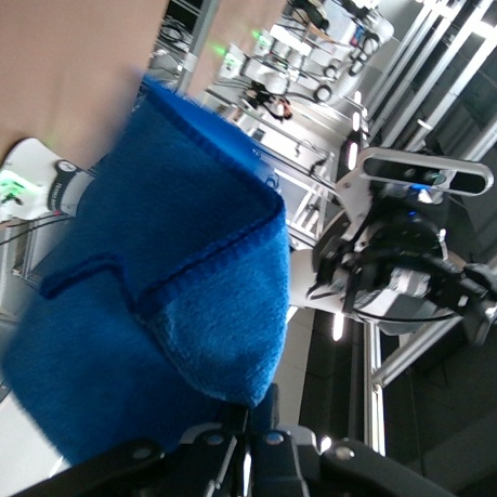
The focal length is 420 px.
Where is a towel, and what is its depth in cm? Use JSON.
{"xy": [153, 325], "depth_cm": 12.0}
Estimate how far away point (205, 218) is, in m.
0.129
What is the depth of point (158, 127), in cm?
13.5
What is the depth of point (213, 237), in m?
0.128
